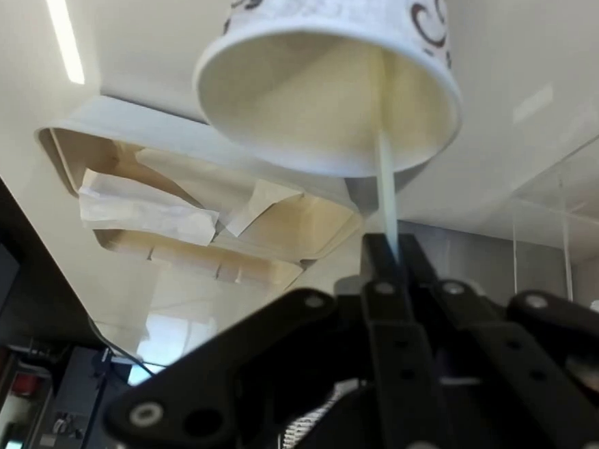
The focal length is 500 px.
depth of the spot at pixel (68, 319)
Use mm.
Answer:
4549 millimeters.
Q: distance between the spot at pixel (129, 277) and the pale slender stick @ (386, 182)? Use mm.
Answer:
703 millimeters.
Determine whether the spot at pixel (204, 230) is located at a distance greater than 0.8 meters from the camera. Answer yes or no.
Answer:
No.
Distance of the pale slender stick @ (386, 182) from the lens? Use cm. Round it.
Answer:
17 centimeters.
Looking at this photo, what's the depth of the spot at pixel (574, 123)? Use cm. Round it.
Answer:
31 centimeters.
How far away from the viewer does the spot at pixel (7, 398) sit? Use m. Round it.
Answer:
5.11 meters.
